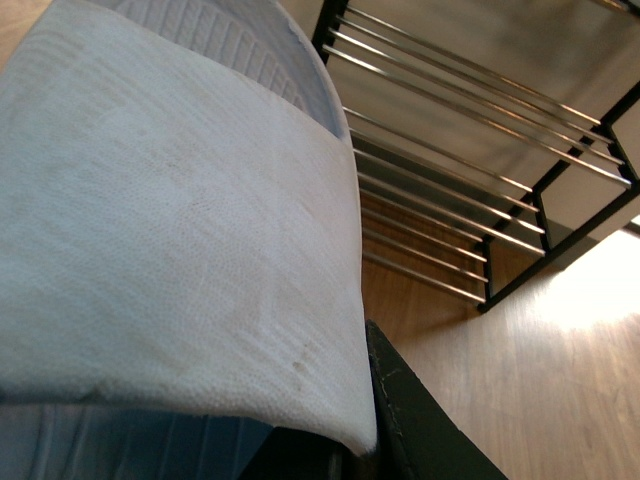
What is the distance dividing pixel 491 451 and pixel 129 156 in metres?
0.670

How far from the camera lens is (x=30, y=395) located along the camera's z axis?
0.174ft

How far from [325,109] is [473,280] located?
2.446 ft

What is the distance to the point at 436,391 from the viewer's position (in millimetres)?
616

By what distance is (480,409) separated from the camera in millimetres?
619

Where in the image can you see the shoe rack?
[440, 212]

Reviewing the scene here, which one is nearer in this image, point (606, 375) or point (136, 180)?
point (136, 180)

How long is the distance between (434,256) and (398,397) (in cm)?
74.5

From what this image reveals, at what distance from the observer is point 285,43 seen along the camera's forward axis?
10.3 cm

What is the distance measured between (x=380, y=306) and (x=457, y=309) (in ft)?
0.516

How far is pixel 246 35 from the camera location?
100mm

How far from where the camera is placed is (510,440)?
23.65 inches

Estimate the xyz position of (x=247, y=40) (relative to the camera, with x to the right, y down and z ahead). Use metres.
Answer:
(-0.018, -0.051, 0.099)

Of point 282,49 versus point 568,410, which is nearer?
point 282,49

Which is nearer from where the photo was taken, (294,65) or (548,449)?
(294,65)

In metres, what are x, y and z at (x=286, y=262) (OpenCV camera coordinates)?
(-0.006, 0.003, 0.065)

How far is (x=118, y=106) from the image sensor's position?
0.216ft

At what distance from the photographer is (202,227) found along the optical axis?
61 mm
